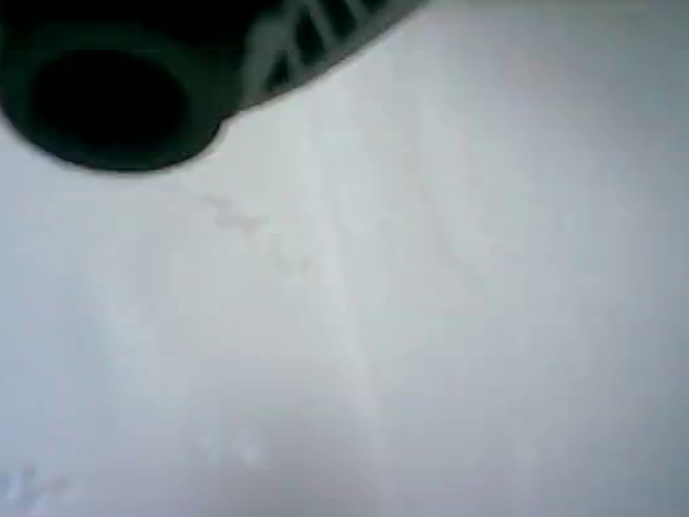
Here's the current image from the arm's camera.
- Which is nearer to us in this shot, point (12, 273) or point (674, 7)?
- point (674, 7)
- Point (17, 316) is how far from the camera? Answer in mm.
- 217 millimeters
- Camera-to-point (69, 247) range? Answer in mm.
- 207 millimeters
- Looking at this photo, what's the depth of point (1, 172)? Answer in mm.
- 198 millimeters
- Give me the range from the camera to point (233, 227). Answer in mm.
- 205 millimeters
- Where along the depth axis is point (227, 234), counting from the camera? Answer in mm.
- 206 millimeters
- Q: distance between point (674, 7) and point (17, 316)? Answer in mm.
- 249 millimeters
